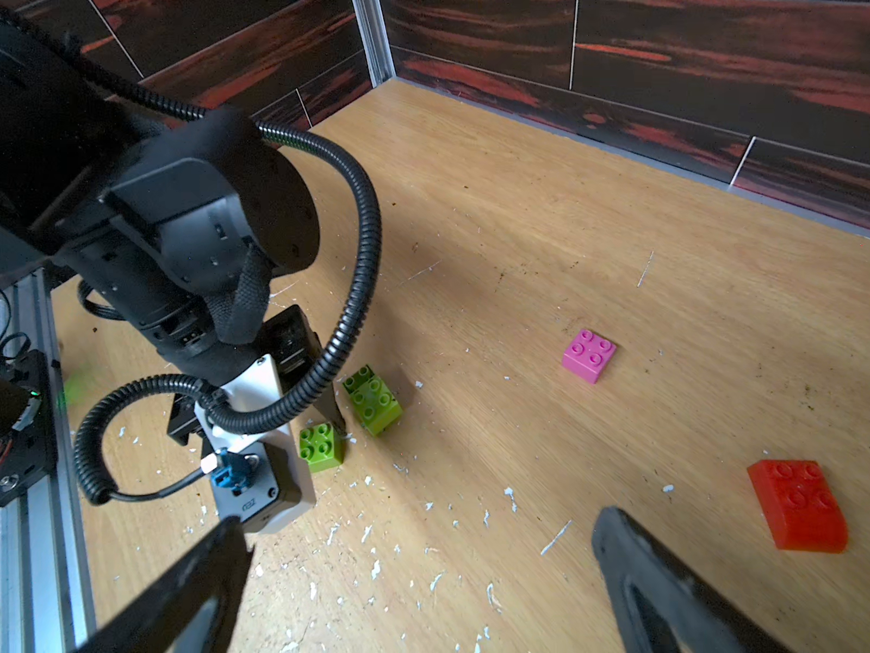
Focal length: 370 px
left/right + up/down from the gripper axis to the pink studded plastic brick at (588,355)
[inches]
It's 5.8 inches to the right and 2.9 inches down in the gripper's frame.
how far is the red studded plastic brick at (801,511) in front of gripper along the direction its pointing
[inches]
Close to 3.6 inches.
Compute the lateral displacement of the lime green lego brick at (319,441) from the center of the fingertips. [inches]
3.3 inches to the left, more or less.
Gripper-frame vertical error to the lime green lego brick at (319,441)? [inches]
The up/down move of the end effector in its own frame that lines it up with the lime green lego brick at (319,441) is 5.6 inches down.
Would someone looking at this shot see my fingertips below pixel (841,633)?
No.
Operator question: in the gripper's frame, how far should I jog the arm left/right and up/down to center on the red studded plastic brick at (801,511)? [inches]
The sideways and vertical offset from the gripper's axis to the red studded plastic brick at (801,511) is 9.4 inches to the right and 4.3 inches down.
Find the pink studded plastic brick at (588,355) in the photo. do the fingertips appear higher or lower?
In the photo, the fingertips appear lower than the pink studded plastic brick at (588,355).
